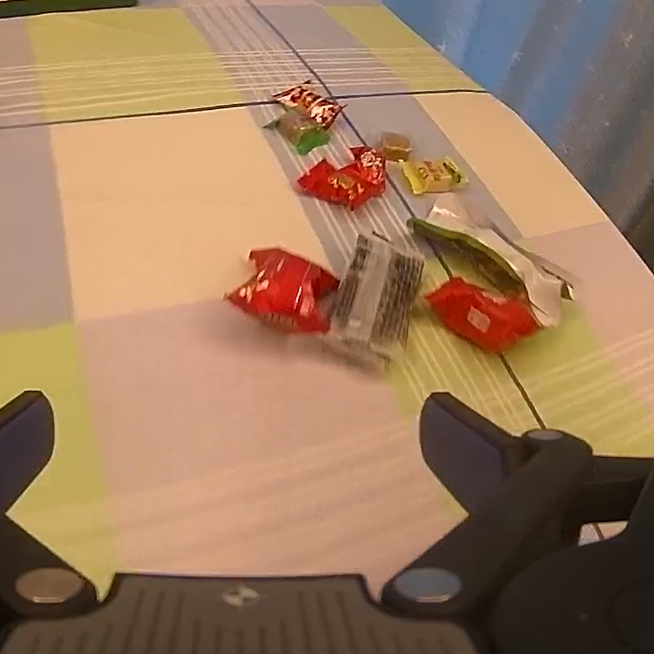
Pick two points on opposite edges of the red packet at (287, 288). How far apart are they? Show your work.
True size: about 3.9 cm
Edge pixels: (269, 326), (303, 257)
Size in the image = sqrt((303 - 269)^2 + (326 - 257)^2) = 77 px
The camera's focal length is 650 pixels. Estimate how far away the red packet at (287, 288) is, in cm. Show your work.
Depth = focal length * true size / size in the image = 650 * 3.9 / 77 = 32.9 cm
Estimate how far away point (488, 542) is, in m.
0.066
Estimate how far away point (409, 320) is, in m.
0.325
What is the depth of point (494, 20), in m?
0.945
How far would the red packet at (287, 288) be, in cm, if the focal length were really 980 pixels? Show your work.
Depth = focal length * true size / size in the image = 980 * 3.9 / 77 = 49.6 cm
